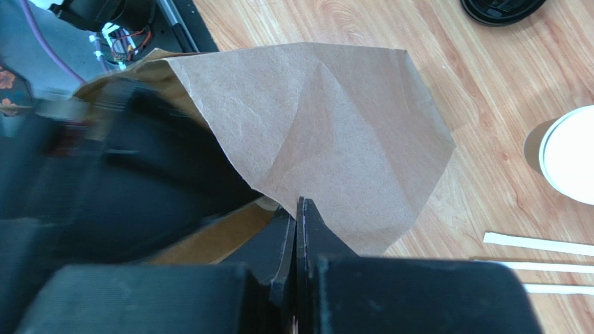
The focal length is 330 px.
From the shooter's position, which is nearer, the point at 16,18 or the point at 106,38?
the point at 106,38

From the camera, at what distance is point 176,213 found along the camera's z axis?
0.13 metres

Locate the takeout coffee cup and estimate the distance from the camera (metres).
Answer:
(588, 155), 0.288 metres

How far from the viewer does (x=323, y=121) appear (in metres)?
0.17

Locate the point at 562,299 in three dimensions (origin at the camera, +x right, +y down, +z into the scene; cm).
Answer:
(32.2, 16.2, 39.8)

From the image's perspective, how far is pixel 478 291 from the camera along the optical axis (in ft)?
0.10

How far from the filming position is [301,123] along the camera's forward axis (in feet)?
0.50

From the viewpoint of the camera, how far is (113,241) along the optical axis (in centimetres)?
10.9

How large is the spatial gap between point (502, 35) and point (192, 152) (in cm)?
40.7

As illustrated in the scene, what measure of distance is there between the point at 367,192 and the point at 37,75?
0.69m

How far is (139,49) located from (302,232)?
1.767 ft

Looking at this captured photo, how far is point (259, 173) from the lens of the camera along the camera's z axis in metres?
0.12

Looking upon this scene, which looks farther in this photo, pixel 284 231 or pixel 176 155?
pixel 176 155

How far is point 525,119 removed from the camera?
389 millimetres

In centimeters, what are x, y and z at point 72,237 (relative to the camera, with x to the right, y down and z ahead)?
(-7.0, 2.2, 10.2)

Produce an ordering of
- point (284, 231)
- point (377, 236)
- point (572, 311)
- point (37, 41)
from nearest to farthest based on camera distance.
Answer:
1. point (284, 231)
2. point (377, 236)
3. point (572, 311)
4. point (37, 41)

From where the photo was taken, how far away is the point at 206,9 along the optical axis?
19.34 inches

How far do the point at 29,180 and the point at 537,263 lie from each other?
496 millimetres
